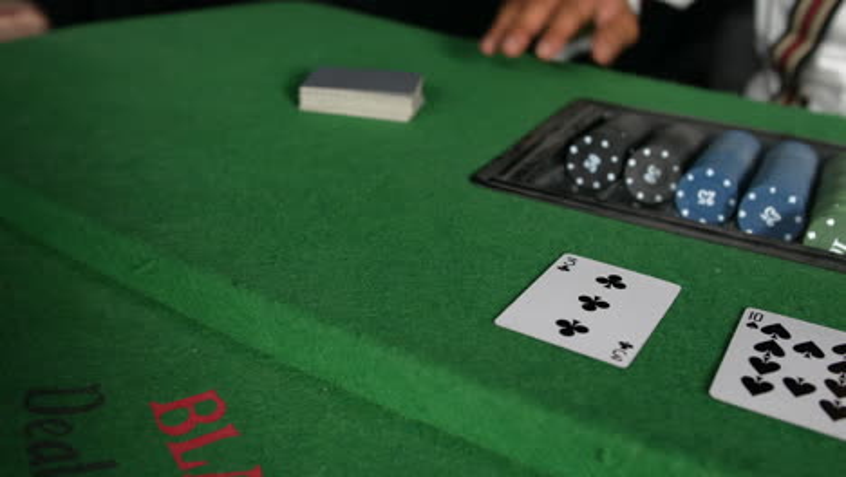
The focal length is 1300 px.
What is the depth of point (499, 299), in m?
0.60
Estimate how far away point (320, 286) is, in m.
0.61
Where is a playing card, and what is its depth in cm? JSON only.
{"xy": [592, 309], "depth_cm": 59.7}
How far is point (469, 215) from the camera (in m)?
0.68
